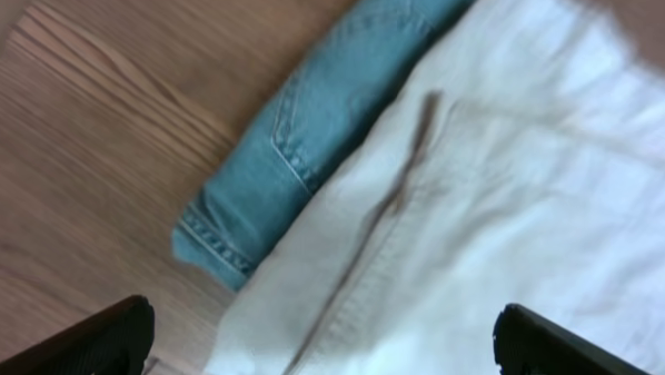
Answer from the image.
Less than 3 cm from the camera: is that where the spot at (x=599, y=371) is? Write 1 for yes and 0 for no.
0

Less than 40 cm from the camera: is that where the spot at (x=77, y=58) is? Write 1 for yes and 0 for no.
1

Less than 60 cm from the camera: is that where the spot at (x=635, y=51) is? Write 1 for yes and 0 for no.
1

